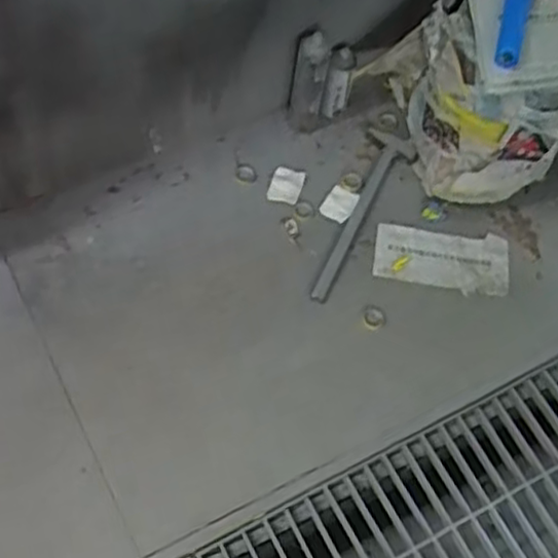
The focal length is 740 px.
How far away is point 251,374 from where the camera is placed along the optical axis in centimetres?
144.9

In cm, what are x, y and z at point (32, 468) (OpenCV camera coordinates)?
(-43.9, 33.7, 130.4)

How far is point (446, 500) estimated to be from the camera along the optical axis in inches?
65.11

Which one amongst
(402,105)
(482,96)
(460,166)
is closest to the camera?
(482,96)

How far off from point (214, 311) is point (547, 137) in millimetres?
731

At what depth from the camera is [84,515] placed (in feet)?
4.168

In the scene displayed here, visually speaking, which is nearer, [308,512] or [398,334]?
[308,512]

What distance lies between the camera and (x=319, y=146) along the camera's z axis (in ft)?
5.691

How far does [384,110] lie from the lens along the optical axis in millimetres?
1814

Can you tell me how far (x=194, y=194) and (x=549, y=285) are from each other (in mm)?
790

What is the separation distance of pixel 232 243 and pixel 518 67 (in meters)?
0.640

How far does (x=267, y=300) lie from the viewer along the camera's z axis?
151.8cm

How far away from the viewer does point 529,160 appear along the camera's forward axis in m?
1.511

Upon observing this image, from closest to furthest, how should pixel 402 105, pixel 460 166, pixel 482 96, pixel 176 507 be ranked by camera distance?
pixel 176 507 → pixel 482 96 → pixel 460 166 → pixel 402 105

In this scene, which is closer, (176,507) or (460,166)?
(176,507)

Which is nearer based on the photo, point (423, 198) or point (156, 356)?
point (156, 356)

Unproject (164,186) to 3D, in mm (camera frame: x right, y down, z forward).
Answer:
(-242, -195, 1591)

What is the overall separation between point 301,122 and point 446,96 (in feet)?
1.135

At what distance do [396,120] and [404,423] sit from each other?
0.764 meters

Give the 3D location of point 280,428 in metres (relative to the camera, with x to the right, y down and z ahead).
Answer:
(0.002, 0.284, 1.401)

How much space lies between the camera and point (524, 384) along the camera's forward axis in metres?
1.507

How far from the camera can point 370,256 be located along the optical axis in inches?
62.65

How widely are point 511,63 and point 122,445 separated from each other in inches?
39.49
